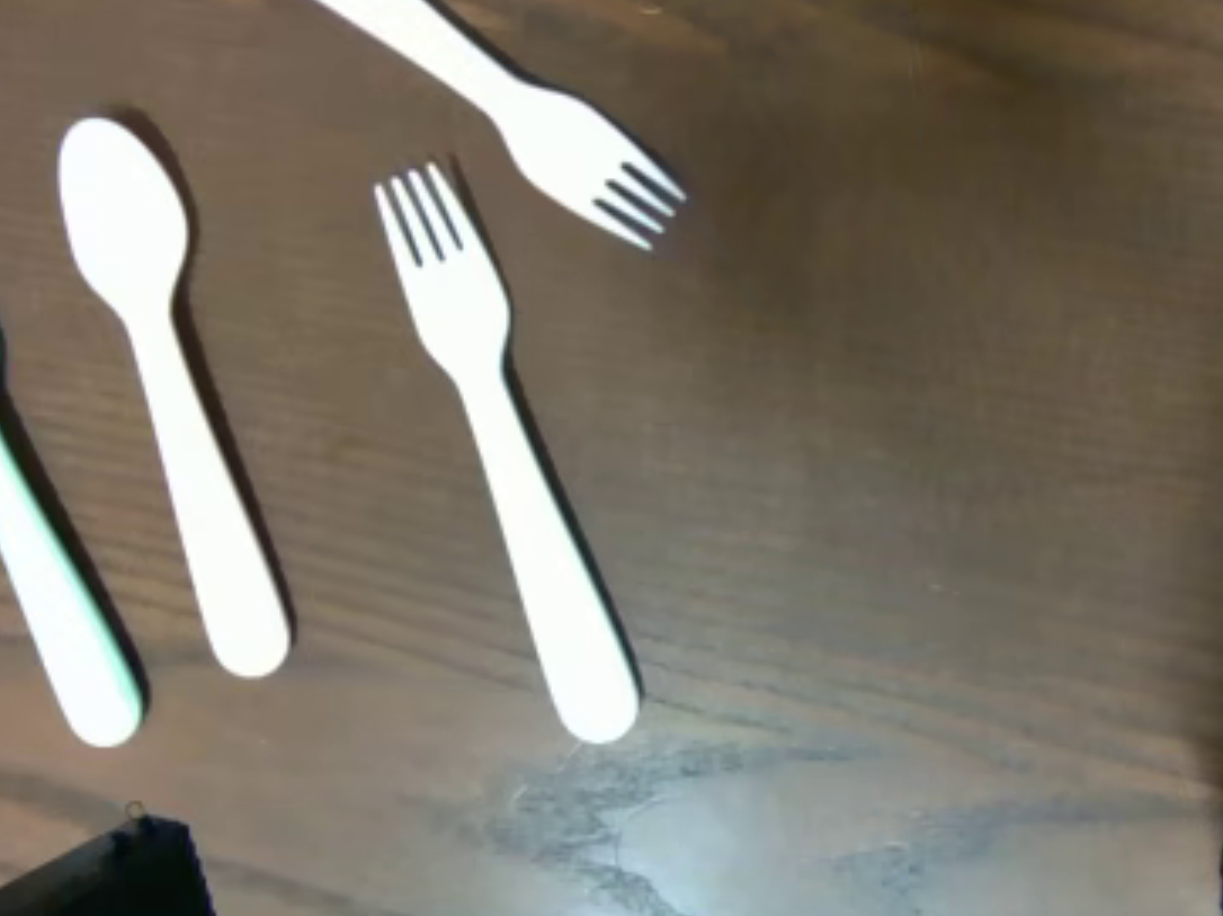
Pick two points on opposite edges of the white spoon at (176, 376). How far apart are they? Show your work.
Real size ≈ 16.4 cm
Endpoints: (92, 121), (273, 666)
Size in the image = √((273 - 92)² + (666 - 121)²) = 574 px
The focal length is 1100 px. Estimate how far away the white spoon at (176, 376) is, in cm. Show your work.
Distance = focal length · real size / size in the image = 1100 · 16.4 / 574 = 31.4 cm
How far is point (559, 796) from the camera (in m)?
0.30
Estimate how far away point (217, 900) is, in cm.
31.2
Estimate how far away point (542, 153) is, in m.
0.30
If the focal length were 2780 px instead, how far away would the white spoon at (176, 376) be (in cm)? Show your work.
Distance = focal length · real size / size in the image = 2780 · 16.4 / 574 = 79.4 cm
